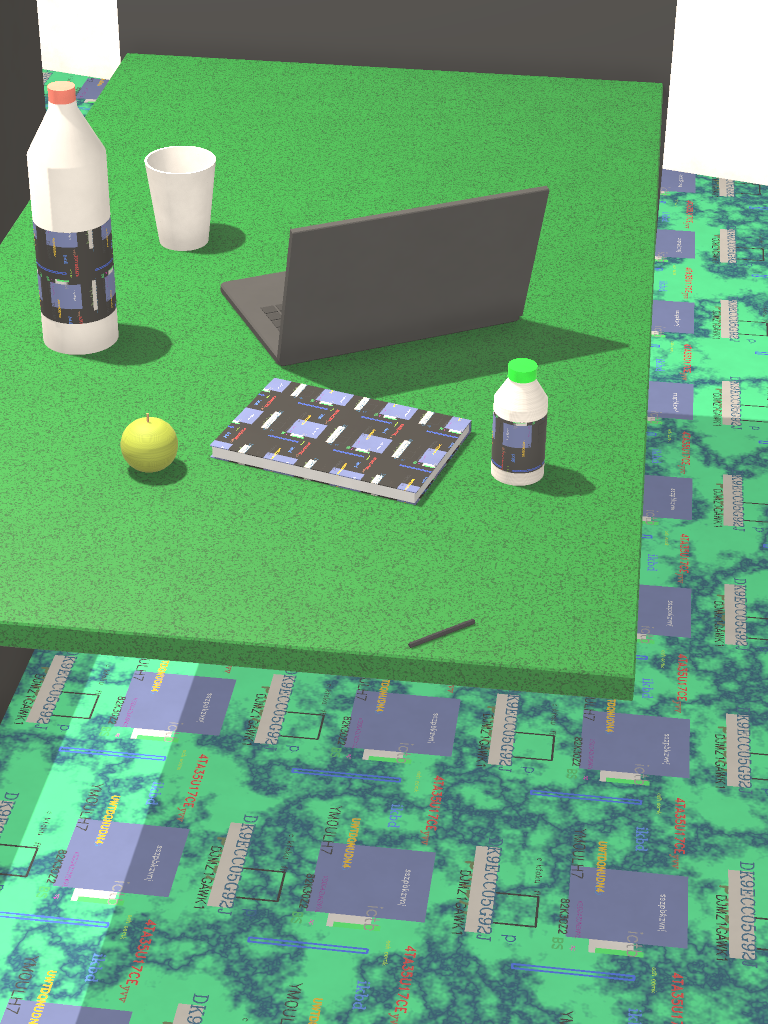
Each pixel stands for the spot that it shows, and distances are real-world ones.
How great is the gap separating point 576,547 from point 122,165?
3.587 feet

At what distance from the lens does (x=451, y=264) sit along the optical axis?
237.1 cm

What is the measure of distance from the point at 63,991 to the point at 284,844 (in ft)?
1.378

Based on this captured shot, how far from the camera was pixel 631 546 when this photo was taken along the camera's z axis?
6.824 feet

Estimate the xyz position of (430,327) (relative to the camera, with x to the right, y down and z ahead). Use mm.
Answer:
(55, -217, 2435)

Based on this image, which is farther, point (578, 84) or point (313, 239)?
point (578, 84)

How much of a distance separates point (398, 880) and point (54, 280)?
1.128m

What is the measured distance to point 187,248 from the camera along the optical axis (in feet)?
8.660

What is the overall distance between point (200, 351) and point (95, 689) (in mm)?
1143

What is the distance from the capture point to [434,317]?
7.956 feet

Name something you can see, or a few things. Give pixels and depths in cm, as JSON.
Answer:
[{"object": "bottle", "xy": [519, 426], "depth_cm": 213.6}, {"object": "laptop", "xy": [395, 277], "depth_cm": 235.1}]

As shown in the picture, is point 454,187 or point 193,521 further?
point 454,187

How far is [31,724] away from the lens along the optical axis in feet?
10.961

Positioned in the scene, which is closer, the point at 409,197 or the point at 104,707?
the point at 409,197

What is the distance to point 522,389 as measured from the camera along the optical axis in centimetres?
212.5

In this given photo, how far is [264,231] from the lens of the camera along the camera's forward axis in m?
2.692

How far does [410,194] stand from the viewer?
279.4 centimetres

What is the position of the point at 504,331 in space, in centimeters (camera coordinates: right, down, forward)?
(14.3, -21.5, 246.5)
